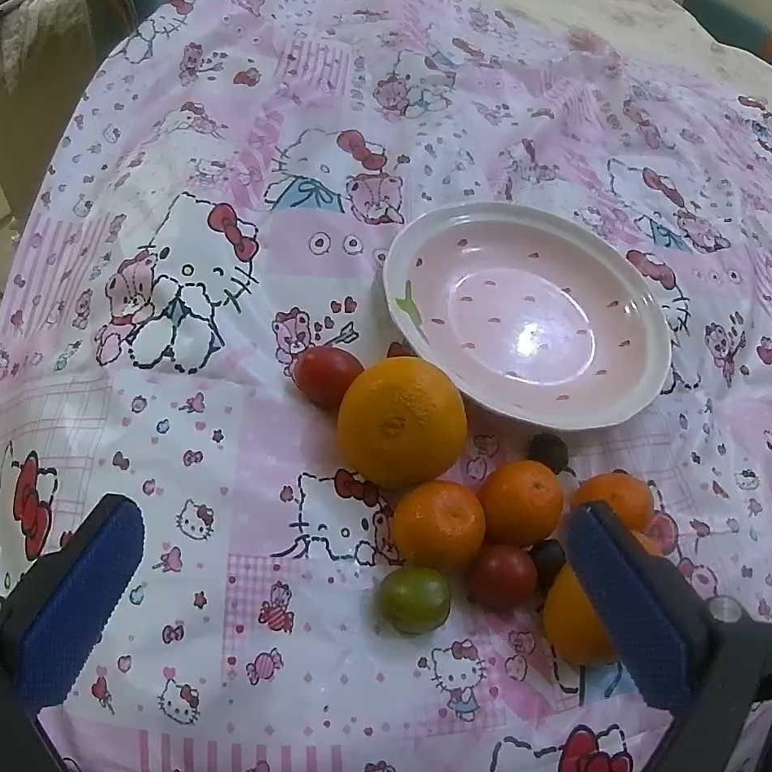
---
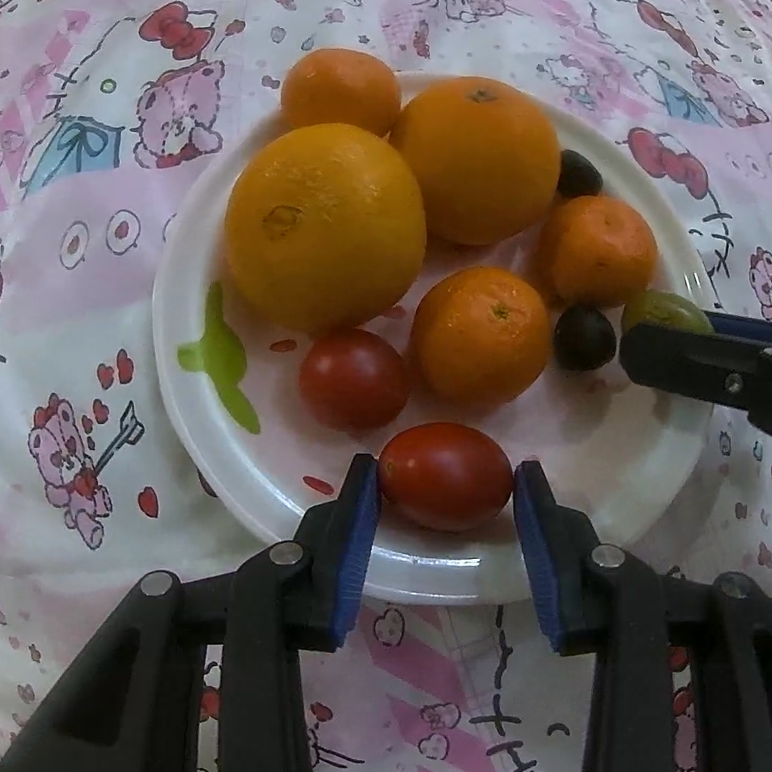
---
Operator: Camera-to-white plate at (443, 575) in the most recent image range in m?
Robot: 0.111 m
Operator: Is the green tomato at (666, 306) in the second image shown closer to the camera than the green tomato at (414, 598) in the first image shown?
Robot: yes
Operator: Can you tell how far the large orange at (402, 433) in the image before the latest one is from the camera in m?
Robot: 0.222 m
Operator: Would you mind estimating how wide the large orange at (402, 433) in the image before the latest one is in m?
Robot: 0.061 m
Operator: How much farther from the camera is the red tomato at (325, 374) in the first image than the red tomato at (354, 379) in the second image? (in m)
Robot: 0.134 m
